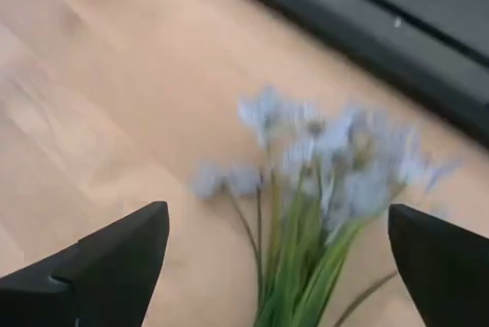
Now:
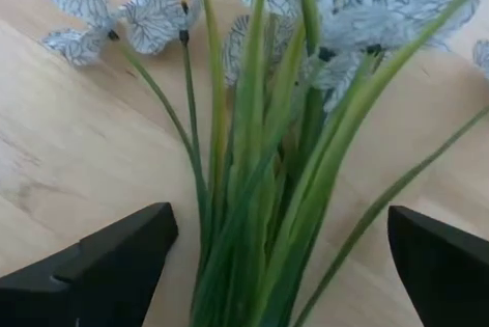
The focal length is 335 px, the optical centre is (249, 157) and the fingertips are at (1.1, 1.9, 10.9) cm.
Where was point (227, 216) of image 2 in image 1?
[272, 291]
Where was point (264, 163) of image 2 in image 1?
[295, 265]
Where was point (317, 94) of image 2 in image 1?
[325, 233]
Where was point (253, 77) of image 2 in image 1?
[294, 214]
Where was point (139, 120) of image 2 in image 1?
[228, 229]
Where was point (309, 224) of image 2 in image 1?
[318, 302]
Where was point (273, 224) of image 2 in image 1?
[297, 296]
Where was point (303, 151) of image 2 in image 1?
[316, 261]
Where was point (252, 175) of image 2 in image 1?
[288, 271]
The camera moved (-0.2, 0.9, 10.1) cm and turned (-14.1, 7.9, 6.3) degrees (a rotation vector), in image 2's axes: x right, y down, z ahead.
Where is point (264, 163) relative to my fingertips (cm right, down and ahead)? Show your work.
Same point in image 1: (295, 265)
Lens distortion: small, but there's too little parallax to triangulate reliably
Estimated depth ≈ 9.4 cm
Right of the camera = (x - centre x) · depth / focal length = (264 - 249) · 9.4 / 335 = 0.4 cm
Down from the camera = (y - centre y) · depth / focal length = (163 - 157) · 9.4 / 335 = 0.2 cm
From the fingertips = (right, down, depth) - fingertips = (0.4, 0.2, 9.4) - (1.1, 1.9, 10.9) = (-0.7, -1.7, -1.5) cm
Would the fingertips close on that exact spot? no
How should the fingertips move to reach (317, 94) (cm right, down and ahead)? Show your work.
Same point in image 1: (325, 233)
Lens distortion: small
Corrected for the turn = (325, 233) rotated by (14.1, -7.9, -6.3) degrees = (279, 143)
Shift in y = 143 - 94 = 49 px
Pixels from centre = 143 - 157 = -14 px
Depth = (focal length · move down - pixels from centre · move ahead) / shift = (335 · 0.9 - (-14) · 10.1) / 49 = (301.5 - (-141.4)) / 49 = 442.9 / 49 = 9.0 cm
Right of the camera = (x - centre x) · depth / focal length = (317 - 249) · 9.0 / 335 = 1.8 cm
Down from the camera = (y - centre y) · depth / focal length = (94 - 157) · 9.0 / 335 = -1.7 cm
From the fingertips = (right, down, depth) - fingertips = (1.8, -1.7, 9.0) - (1.1, 1.9, 10.9) = (0.7, -3.6, -1.9) cm
Would the fingertips close on that exact spot? no
